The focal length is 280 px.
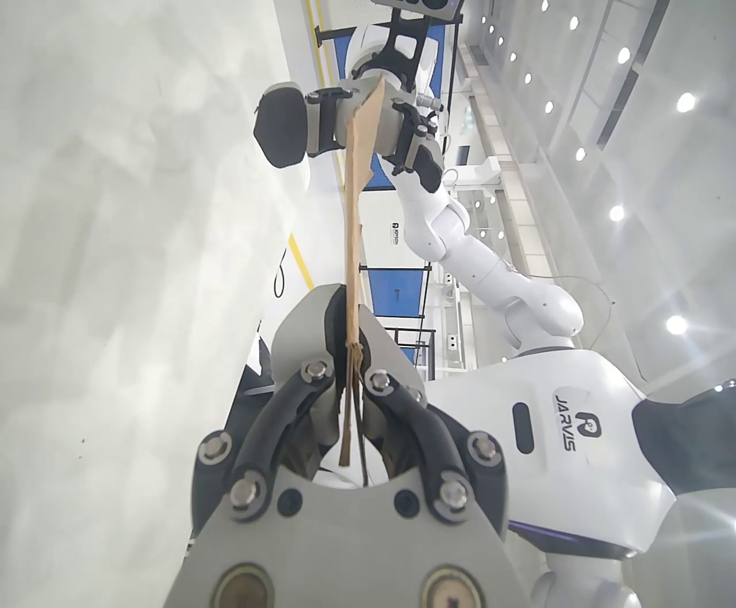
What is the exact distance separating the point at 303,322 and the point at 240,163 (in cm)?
35.3

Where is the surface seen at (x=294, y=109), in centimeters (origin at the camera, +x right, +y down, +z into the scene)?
(-4.4, -15.1, 20.4)

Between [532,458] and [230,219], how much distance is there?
1.668 feet

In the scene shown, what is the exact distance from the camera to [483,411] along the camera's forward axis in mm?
424

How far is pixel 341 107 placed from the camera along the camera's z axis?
0.218m

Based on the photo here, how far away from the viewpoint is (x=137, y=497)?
0.739ft

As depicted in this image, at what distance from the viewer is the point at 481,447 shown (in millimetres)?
70

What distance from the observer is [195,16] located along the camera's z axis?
0.839 ft

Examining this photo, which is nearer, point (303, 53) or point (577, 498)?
point (577, 498)

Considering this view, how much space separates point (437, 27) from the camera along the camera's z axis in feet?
6.719

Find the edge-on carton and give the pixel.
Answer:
(351, 229)

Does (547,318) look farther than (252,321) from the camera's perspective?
Yes

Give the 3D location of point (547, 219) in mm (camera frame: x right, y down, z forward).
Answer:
(3460, -1593, 4742)

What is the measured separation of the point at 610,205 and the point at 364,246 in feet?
11.472

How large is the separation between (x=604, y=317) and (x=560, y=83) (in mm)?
3826

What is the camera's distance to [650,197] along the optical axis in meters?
3.078

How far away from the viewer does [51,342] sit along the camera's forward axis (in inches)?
6.38
